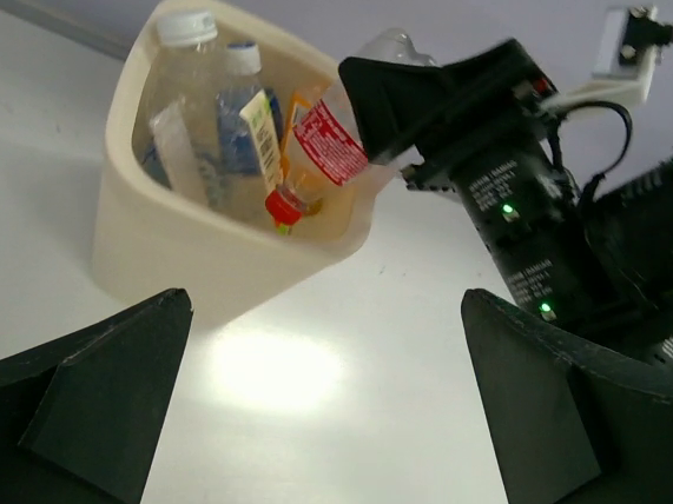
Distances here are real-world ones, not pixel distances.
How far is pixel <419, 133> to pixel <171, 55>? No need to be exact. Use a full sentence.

The direct distance between pixel <419, 133> and pixel <171, 55> works out to 8 in.

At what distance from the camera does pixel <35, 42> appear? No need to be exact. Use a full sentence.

The distance from the camera to pixel <35, 42> is 22 in.

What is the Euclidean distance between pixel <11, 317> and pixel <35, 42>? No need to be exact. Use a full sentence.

Taking depth into account, pixel <11, 317> and pixel <35, 42> are 14 in apart.

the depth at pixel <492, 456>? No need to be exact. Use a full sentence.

Relative to the camera, pixel <492, 456> sits at a depth of 27 in.

